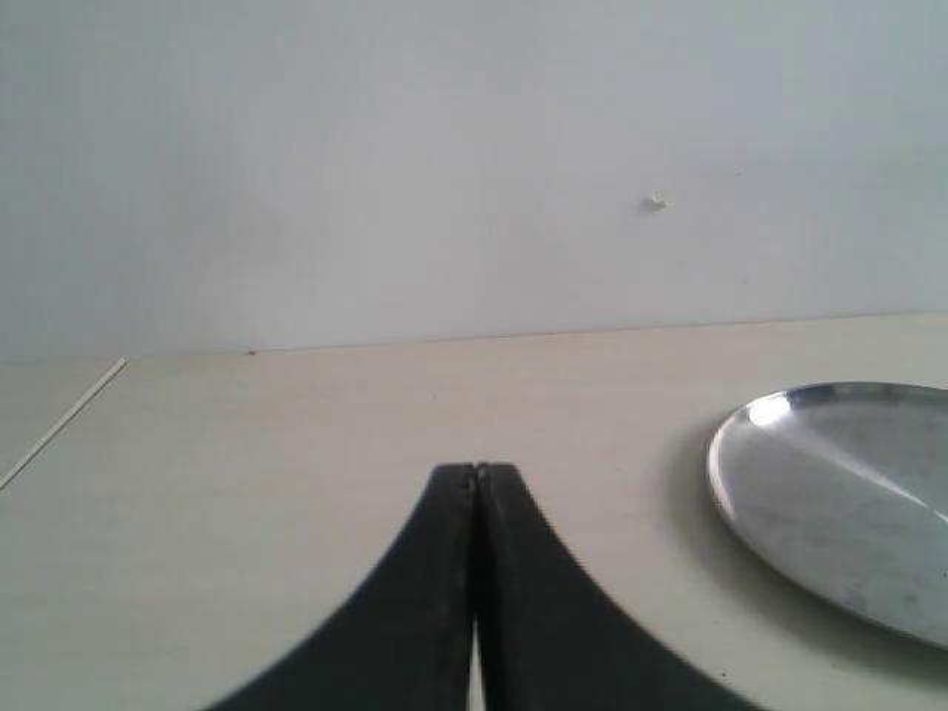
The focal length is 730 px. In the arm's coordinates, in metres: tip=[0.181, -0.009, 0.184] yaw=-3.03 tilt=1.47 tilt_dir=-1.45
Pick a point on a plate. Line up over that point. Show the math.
Plate: at (837, 496)
Spot straight below the gripper: below the image
Offset right in the image ≈ 0.209 m
Offset up in the image ≈ 0.263 m
Image right, in the arm's axes = (cos(yaw), sin(yaw)) = (cos(-3.03), sin(-3.03)) = (-0.994, -0.111)
Image up, in the arm's axes = (-sin(yaw), cos(yaw)) = (0.111, -0.994)
Move = offset right * image right + offset up * image up = 0.209 * (-0.994, -0.111) + 0.263 * (0.111, -0.994) = (-0.179, -0.285) m
New position = tip + move = (0.181, -0.009) + (-0.179, -0.285) = (0.002, -0.294) m
Distance to move = sqrt((-0.179)^2 + (-0.285)^2) = 0.337 m
Already lined up (within 0.02 m)? 0.337 >= 0.02, so no
